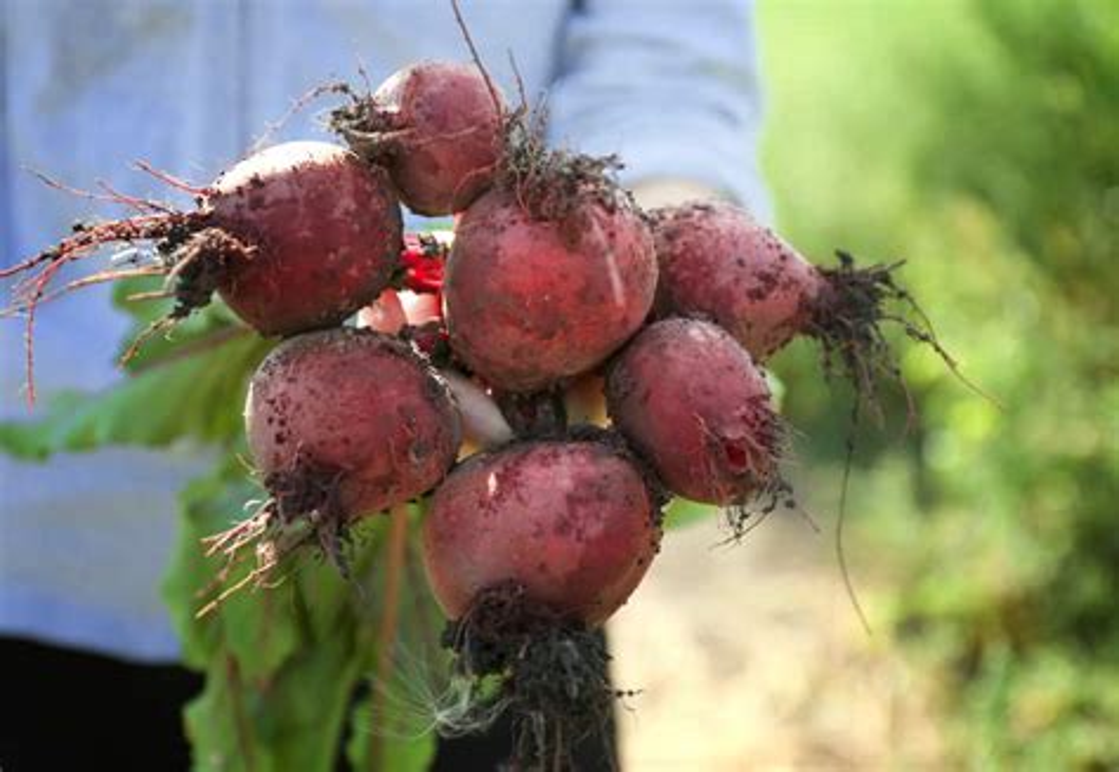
To grasp the large beet at (541, 530), the gripper must open about 3 inches.
